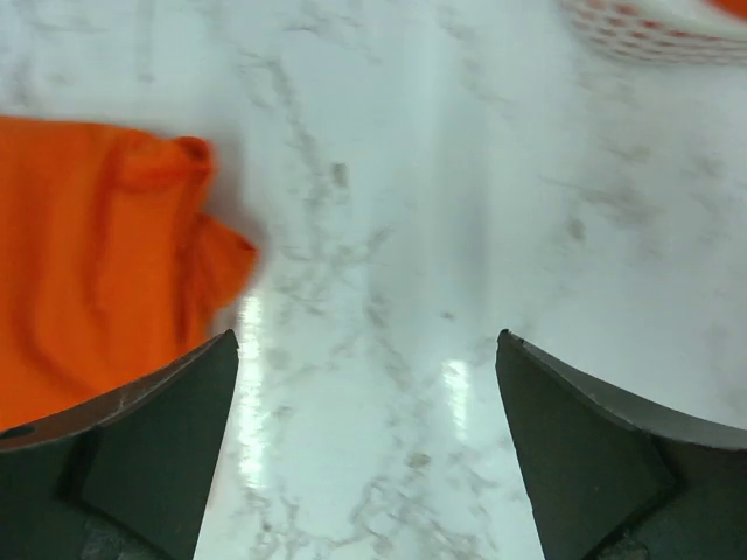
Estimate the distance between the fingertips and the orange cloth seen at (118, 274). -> Around 5.7 inches.
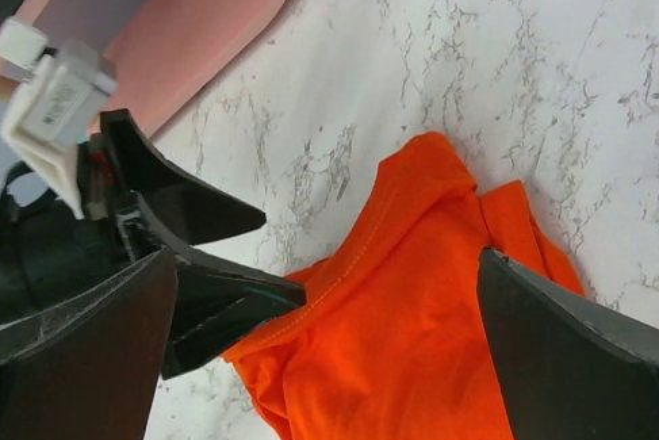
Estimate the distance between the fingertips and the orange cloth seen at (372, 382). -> Around 7.7 inches.
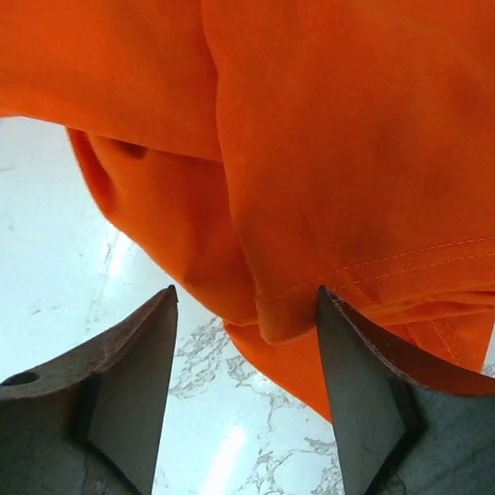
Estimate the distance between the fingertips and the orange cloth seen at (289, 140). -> Around 2.3 inches.
